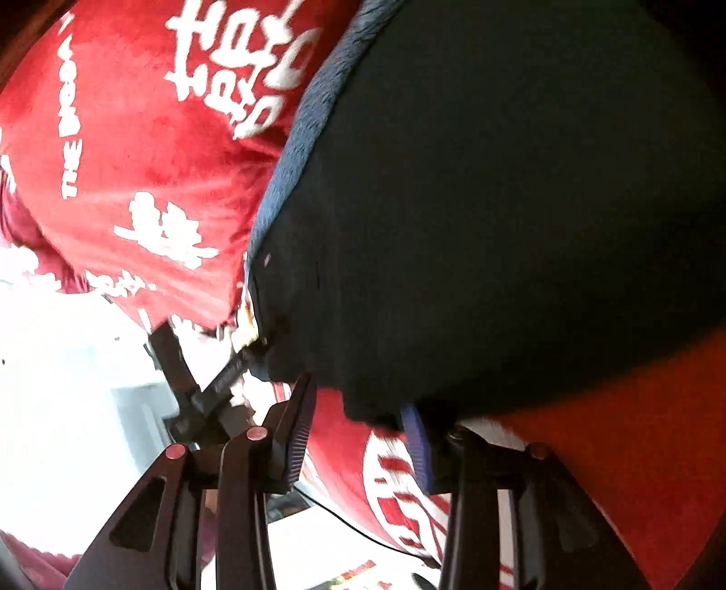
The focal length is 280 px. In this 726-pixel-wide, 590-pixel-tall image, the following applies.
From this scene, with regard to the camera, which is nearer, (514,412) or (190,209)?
(514,412)

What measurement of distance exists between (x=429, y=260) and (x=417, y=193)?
0.024m

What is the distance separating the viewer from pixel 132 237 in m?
0.351

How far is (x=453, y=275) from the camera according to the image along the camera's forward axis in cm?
8.7

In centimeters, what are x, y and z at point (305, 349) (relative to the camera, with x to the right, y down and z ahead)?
(-3.8, 3.0, 19.6)

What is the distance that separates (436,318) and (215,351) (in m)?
1.028

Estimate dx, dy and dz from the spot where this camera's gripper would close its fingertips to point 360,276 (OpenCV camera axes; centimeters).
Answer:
(0.0, -5.1, -0.6)

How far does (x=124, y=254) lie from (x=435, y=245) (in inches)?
23.07

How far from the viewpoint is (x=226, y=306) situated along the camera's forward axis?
666mm

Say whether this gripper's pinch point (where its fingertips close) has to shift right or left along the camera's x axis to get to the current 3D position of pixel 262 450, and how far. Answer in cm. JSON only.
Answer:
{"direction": "left", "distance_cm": 3.0}

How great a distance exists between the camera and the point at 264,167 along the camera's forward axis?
0.899 ft

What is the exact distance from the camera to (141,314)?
0.780 m

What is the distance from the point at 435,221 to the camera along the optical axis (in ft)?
0.288

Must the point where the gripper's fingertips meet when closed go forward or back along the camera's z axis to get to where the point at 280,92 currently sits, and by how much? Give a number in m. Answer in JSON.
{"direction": "forward", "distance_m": 0.053}

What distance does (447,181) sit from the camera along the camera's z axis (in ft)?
0.261

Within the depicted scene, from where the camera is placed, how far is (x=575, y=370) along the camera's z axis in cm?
6.4

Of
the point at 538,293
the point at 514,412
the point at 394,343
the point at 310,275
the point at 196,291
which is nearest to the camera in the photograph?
the point at 538,293

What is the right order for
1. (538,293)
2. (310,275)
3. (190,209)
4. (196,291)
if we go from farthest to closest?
(196,291)
(190,209)
(310,275)
(538,293)

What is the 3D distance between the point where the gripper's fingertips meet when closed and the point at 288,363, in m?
0.114

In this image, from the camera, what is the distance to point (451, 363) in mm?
96

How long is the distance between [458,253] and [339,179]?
7.0 centimetres

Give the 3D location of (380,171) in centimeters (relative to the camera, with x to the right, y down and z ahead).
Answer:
(0.9, -5.5, 10.1)

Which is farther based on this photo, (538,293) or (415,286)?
(415,286)

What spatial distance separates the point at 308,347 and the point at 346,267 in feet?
0.273

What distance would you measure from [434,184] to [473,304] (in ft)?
0.137

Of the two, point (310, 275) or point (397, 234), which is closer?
point (397, 234)

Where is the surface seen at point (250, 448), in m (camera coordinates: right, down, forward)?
(-0.031, 0.041, 0.069)
